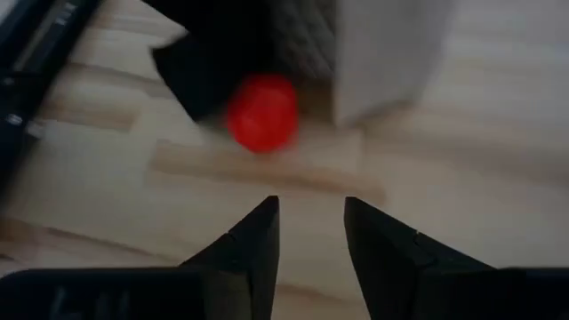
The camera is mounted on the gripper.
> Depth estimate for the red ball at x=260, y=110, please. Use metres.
About 0.208 m.
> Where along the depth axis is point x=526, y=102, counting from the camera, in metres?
About 0.253 m.
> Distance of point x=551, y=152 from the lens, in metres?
About 0.236 m.
